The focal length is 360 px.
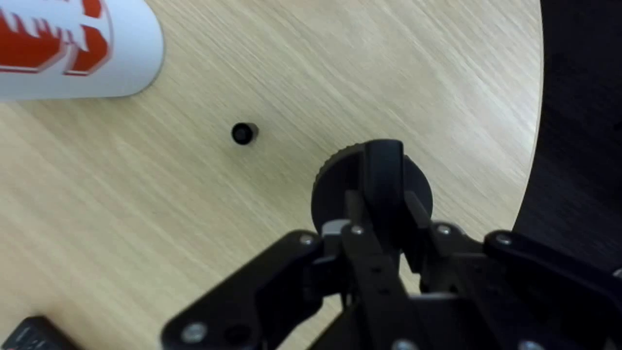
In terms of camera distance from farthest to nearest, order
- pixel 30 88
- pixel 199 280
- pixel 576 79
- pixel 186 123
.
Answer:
pixel 576 79 > pixel 199 280 > pixel 186 123 > pixel 30 88

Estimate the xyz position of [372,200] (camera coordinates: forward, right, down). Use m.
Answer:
(0.153, 0.025, 0.011)

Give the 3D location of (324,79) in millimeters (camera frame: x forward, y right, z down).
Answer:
(293, 9, -79)

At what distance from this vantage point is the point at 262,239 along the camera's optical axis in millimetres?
334

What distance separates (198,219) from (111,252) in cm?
10.1

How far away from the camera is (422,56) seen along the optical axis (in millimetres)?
282

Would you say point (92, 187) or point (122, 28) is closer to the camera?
point (122, 28)

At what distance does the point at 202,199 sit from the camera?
33.0 cm

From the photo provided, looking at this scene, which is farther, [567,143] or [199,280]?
[567,143]

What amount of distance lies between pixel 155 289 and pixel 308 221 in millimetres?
175

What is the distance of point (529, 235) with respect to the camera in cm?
107.8

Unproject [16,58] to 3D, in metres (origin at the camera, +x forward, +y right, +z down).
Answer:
(0.179, -0.149, -0.059)

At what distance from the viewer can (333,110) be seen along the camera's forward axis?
0.298 m

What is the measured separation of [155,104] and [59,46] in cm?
11.5

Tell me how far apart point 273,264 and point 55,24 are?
18.9 cm

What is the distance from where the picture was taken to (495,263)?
10.1 centimetres

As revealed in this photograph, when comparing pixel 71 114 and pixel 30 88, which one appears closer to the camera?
pixel 30 88

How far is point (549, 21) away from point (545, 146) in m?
0.332

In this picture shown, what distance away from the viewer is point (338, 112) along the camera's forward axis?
29.8 cm

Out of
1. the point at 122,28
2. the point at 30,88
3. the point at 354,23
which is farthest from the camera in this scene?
the point at 354,23

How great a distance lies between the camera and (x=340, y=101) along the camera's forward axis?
29.6 cm

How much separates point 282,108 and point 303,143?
0.035 m

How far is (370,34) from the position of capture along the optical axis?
0.282 meters
